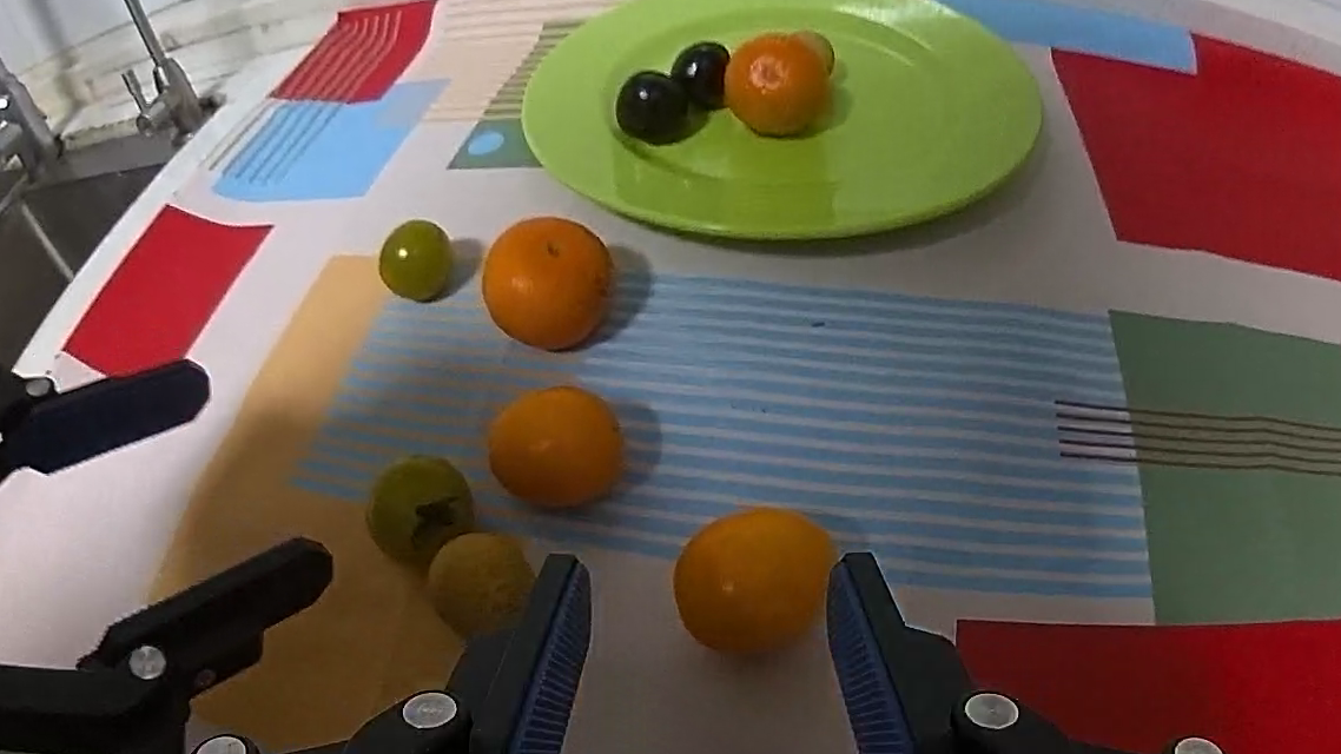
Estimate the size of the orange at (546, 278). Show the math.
Physical size ~ 3.8 cm
Endpoints: (530, 344), (561, 220)
Size in pixels = sqrt((561 - 530)**2 + (344 - 220)**2) = 128 px
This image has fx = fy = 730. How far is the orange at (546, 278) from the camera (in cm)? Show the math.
Depth = focal length * physical size / size in pixels = 730 * 3.8 / 128 = 21.7 cm
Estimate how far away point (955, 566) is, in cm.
17.0
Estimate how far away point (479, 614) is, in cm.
15.4
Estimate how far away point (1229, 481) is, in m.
0.17
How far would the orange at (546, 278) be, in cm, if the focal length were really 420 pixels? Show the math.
Depth = focal length * physical size / size in pixels = 420 * 3.8 / 128 = 12.5 cm
